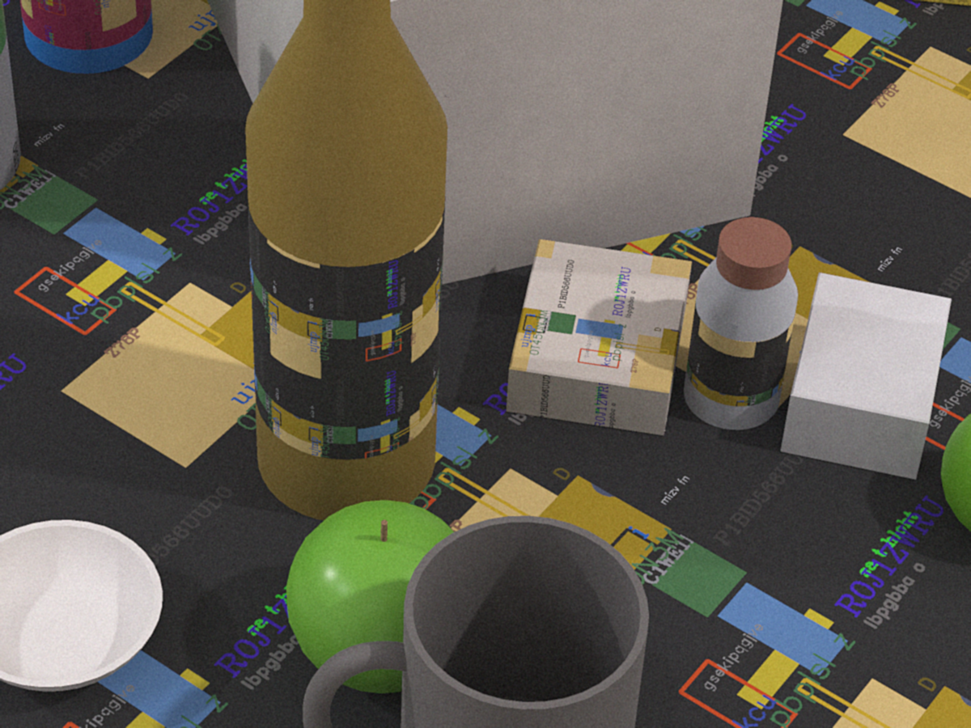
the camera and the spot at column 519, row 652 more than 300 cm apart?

No

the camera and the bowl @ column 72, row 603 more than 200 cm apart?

No

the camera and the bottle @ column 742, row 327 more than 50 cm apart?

Yes

